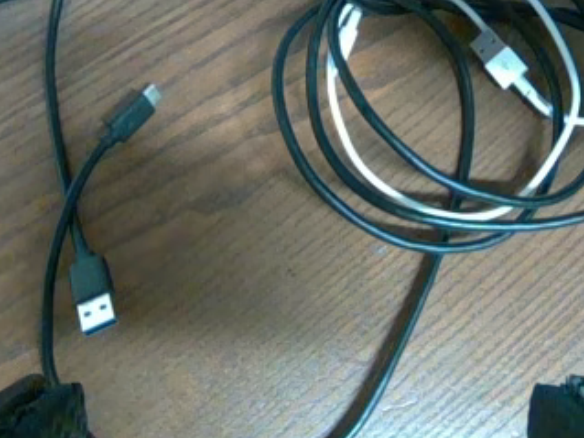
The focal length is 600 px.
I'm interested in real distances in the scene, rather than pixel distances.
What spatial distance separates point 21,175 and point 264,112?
0.106 metres

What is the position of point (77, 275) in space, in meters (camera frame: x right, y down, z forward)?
(-0.082, 0.022, 0.232)

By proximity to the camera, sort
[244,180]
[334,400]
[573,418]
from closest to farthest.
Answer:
1. [573,418]
2. [334,400]
3. [244,180]

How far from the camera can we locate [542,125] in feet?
0.860

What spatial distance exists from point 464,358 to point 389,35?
0.146 m

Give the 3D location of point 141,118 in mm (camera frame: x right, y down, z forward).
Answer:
(-64, -43, 255)

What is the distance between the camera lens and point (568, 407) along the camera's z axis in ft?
0.275

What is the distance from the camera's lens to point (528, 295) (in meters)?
0.243

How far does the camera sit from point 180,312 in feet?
0.783

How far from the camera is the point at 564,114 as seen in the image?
0.260 meters

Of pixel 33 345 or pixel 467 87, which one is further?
pixel 467 87

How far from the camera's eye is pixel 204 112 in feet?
0.852

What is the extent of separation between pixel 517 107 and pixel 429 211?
7.0 centimetres

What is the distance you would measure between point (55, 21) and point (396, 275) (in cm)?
18.7

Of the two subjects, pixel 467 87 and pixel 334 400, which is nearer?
pixel 334 400

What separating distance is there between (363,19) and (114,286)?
16.2 cm

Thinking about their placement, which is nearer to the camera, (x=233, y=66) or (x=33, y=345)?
(x=33, y=345)

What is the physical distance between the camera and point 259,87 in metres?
0.263

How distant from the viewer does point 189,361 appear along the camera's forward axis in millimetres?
234

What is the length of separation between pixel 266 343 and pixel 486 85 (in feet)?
0.493

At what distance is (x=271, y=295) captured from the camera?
0.241m

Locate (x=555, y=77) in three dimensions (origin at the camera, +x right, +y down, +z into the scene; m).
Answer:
(0.119, -0.064, 0.262)

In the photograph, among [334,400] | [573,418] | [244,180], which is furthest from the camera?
[244,180]
